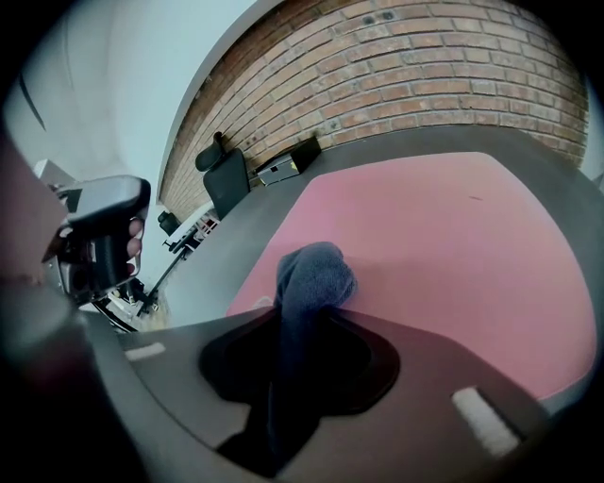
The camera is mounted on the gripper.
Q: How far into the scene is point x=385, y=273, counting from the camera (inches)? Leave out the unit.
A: 5.0
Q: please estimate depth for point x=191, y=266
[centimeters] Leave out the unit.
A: 37.3
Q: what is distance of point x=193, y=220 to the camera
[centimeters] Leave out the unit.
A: 112.4
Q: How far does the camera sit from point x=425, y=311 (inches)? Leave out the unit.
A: 3.4
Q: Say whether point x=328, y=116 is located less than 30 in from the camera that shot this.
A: Yep
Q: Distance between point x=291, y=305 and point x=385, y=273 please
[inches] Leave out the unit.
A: 3.8
